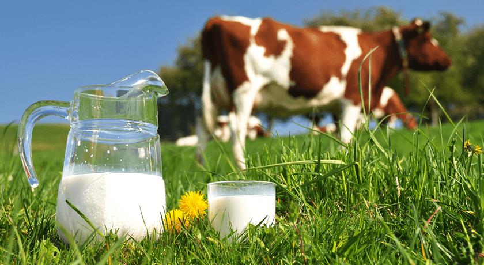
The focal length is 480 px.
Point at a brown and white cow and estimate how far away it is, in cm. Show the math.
Location: (302, 69)
Endpoints: (203, 82), (443, 52)
Apparent size = √((443 - 203)² + (82 - 52)²) = 242 px
Physical size ≈ 205.0 cm
Depth = focal length × physical size / apparent size = 480 × 205.0 / 242 = 406.6 cm
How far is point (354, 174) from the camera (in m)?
1.935
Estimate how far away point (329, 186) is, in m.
1.935
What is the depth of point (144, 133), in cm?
185.5
